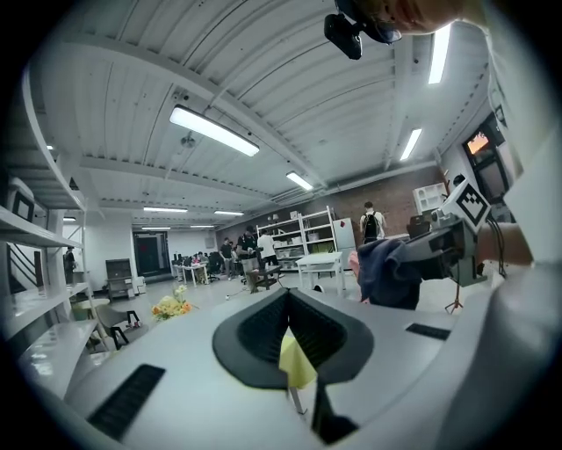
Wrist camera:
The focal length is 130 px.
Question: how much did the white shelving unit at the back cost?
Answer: can't tell from a photo

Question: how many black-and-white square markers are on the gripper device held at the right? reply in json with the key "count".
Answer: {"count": 1}

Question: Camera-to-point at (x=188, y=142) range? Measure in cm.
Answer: 126 cm or so.

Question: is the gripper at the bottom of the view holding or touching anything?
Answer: there's something yellow showing between its black fingers, but it's not clear whether they're gripping it.

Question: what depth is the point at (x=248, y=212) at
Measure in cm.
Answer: Close to 591 cm.

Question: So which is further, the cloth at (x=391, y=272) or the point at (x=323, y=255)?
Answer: Probably the point at (x=323, y=255).

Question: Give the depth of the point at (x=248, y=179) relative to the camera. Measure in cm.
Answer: Its depth is about 340 cm.

